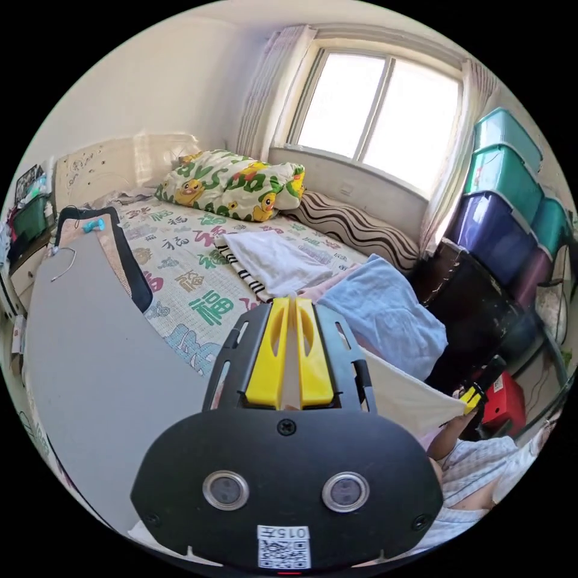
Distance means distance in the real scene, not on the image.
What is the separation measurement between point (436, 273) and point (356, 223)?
2.192ft

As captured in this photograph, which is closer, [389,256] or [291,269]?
[291,269]

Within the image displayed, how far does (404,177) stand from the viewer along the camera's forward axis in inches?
46.28

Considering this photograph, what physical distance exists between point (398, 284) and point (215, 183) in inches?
51.27

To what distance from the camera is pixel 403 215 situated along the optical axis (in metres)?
1.21

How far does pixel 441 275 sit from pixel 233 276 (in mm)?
1103

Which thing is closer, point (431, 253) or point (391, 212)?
point (431, 253)

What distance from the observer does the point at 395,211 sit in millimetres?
1232

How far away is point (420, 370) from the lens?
0.36m

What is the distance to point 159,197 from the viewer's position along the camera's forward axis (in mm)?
1019

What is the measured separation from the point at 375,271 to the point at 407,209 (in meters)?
1.24

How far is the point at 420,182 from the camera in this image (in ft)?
3.62

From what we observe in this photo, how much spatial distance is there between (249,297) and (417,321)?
536 millimetres

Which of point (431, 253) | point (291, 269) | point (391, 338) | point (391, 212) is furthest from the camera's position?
point (391, 212)

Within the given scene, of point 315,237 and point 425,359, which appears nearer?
point 425,359

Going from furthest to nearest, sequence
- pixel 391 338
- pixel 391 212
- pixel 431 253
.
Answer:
1. pixel 391 212
2. pixel 431 253
3. pixel 391 338

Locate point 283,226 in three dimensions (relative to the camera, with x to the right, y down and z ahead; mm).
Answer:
(-59, -479, 1132)

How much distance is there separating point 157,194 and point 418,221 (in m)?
2.28

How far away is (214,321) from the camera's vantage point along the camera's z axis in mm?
427

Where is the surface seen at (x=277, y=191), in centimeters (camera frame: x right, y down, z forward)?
(-9.7, -69.7, 101.2)

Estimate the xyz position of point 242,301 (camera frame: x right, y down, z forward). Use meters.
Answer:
(-0.152, 0.021, 0.507)

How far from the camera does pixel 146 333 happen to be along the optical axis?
1.060 ft

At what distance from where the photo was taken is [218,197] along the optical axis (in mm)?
1001
